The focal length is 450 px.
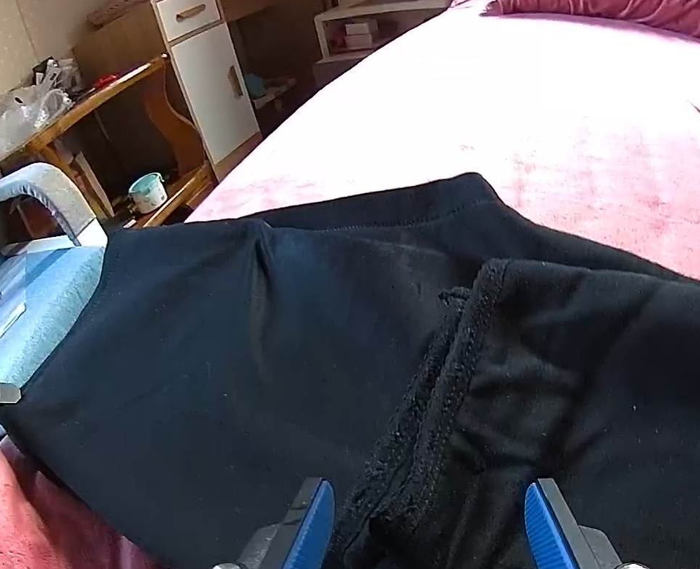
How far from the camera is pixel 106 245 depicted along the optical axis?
36.1 cm

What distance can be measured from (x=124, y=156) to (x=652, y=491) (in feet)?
5.441

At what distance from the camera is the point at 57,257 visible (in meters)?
0.789

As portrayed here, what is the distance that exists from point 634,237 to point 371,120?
0.294m

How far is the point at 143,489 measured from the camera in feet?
0.611

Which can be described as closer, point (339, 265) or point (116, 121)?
point (339, 265)

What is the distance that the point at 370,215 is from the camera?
27.4 centimetres

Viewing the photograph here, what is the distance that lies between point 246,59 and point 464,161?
6.817 ft

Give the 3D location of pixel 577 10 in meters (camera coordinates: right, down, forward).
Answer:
(0.467, -0.658, 0.795)

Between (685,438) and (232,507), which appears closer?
(685,438)

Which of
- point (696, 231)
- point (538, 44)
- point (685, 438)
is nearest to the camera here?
point (685, 438)

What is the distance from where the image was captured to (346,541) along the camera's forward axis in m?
0.137

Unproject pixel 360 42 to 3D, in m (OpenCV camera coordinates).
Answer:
(0.001, -0.972, 1.620)

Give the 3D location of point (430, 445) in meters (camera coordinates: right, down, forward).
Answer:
(0.027, 0.055, 0.146)

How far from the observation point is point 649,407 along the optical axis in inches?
5.29

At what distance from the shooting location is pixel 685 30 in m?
0.680

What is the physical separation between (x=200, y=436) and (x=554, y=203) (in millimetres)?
246

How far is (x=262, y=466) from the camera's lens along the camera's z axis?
181 mm

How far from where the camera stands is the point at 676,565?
0.312ft

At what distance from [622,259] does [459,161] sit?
169 mm

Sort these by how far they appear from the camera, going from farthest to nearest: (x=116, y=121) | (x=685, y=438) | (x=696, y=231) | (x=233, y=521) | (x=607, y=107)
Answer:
(x=116, y=121), (x=607, y=107), (x=696, y=231), (x=233, y=521), (x=685, y=438)

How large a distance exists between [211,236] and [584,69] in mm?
479
